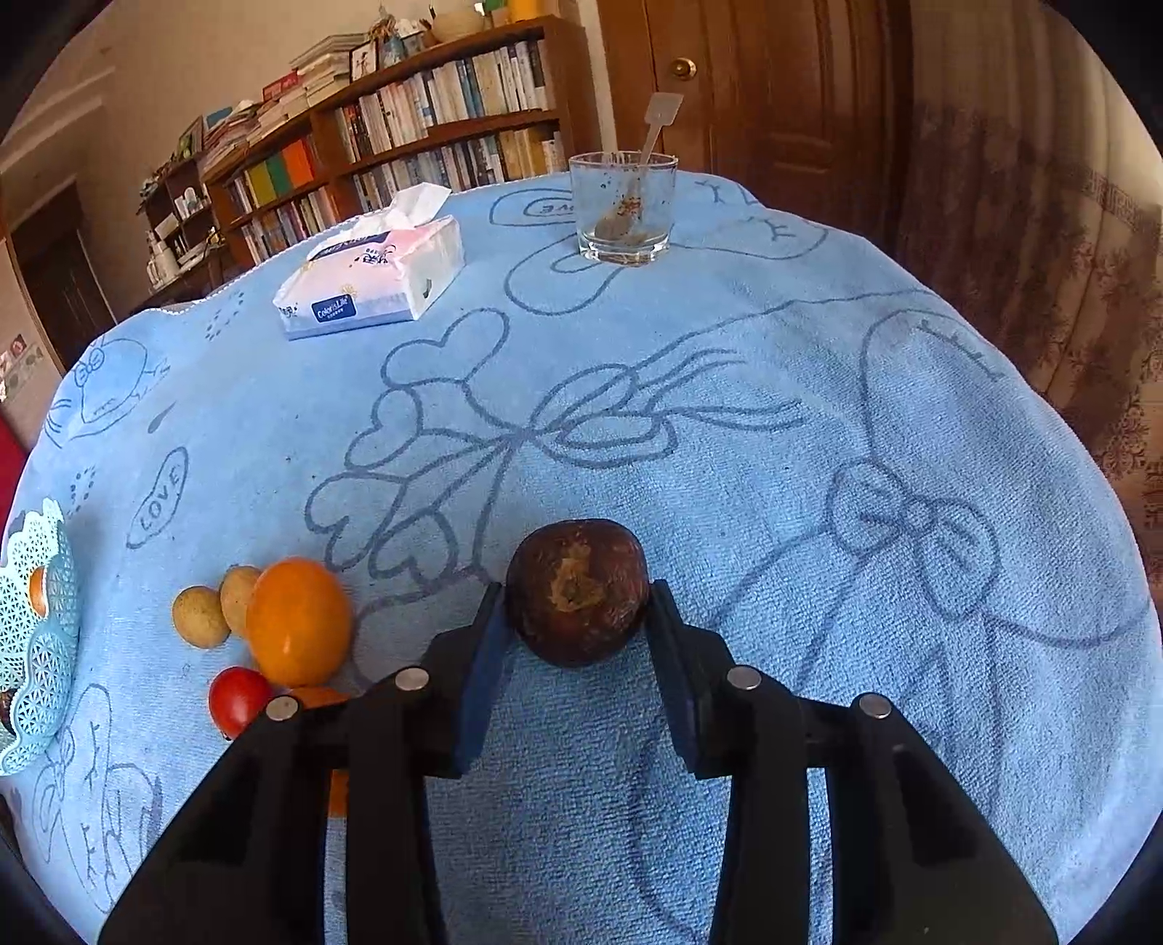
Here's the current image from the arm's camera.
i wonder if the wrinkled dark fruit @ (x=575, y=582) is wider than 0.09 meters -> No.
Pick the farther one: the packed wooden bookshelf @ (x=491, y=106) or the wrinkled dark fruit @ (x=575, y=582). -> The packed wooden bookshelf.
The tissue pack — depth? In meters, please. -> About 0.236 meters.
